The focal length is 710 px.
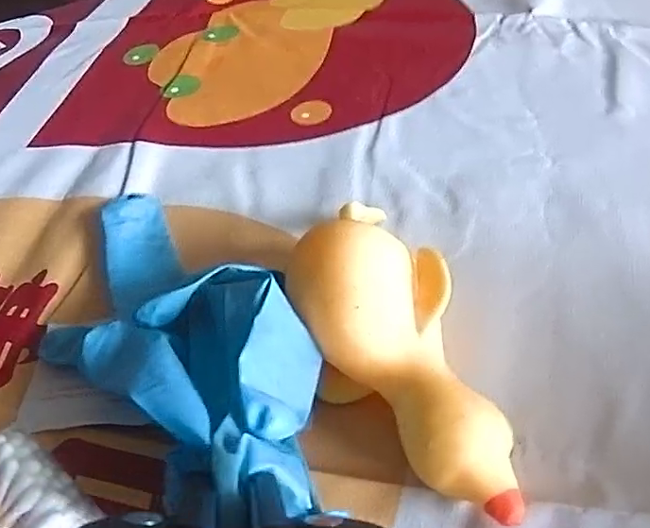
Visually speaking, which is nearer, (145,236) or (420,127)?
(145,236)

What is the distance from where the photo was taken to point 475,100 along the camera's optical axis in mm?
308

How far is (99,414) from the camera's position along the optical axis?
205 millimetres

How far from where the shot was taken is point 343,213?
0.745ft

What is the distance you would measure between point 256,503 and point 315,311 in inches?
3.01

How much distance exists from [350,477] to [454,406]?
0.04 meters

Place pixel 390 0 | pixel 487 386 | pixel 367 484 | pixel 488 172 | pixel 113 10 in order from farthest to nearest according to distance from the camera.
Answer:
pixel 113 10
pixel 390 0
pixel 488 172
pixel 487 386
pixel 367 484

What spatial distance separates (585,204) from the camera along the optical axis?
0.26 m

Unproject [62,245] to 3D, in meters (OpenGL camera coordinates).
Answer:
(-0.104, 0.009, -0.268)

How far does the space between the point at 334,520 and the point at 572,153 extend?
8.54 inches

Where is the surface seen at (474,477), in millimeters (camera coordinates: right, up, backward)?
(37, -51, -163)

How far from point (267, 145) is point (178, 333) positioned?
13.3 centimetres

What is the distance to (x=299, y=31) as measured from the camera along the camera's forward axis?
371 millimetres

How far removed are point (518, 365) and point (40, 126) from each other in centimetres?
26.2

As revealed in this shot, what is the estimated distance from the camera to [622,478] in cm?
17.8

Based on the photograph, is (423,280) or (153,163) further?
(153,163)

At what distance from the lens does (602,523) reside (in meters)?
0.17

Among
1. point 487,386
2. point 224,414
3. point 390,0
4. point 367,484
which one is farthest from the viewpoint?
point 390,0

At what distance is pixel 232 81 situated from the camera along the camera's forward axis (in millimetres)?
341

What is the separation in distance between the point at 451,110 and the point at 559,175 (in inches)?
2.42

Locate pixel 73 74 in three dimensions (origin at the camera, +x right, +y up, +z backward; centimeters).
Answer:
(-13.9, 11.0, -37.1)

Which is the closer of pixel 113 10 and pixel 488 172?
pixel 488 172

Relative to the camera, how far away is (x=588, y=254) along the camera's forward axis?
0.780 ft
